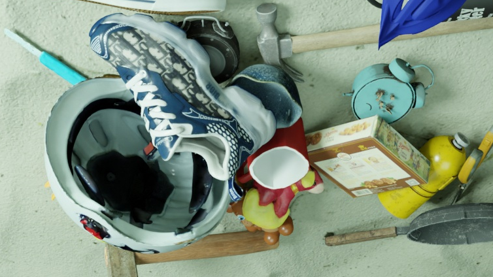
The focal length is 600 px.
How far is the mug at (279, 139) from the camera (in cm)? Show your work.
Endpoints: (236, 173), (307, 152)
Physical span ≈ 10.9 cm
Span in pixels = √((307 - 236)² + (173 - 152)²) = 74 px
Distance = focal length · physical span / span in pixels = 600 · 10.9 / 74 = 88.4 cm
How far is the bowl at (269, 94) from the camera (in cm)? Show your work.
Endpoints: (245, 67), (300, 118)
Physical span ≈ 10.1 cm
Span in pixels = √((300 - 245)² + (118 - 67)²) = 75 px
Distance = focal length · physical span / span in pixels = 600 · 10.1 / 75 = 80.8 cm
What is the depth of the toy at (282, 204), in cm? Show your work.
Endpoints: (312, 169), (260, 228)
Physical span ≈ 12.5 cm
Span in pixels = √((312 - 260)² + (228 - 169)²) = 79 px
Distance = focal length · physical span / span in pixels = 600 · 12.5 / 79 = 94.9 cm
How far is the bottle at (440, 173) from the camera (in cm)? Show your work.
Endpoints: (465, 135), (389, 212)
Physical span ≈ 17.2 cm
Span in pixels = √((465 - 389)² + (212 - 135)²) = 108 px
Distance = focal length · physical span / span in pixels = 600 · 17.2 / 108 = 95.6 cm
